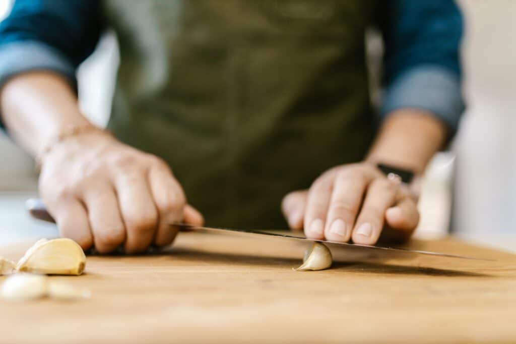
the peeled garlic clove at <54, 258> est. width - 2.0 centimetres.
closer one (the black watch at <398, 172>, the peeled garlic clove at <54, 258>) - The peeled garlic clove.
the peeled garlic clove at <54, 258> longest dimension - 3.8 centimetres.
the kitchen knife at <47, 217> estimated length - 33.0 centimetres.
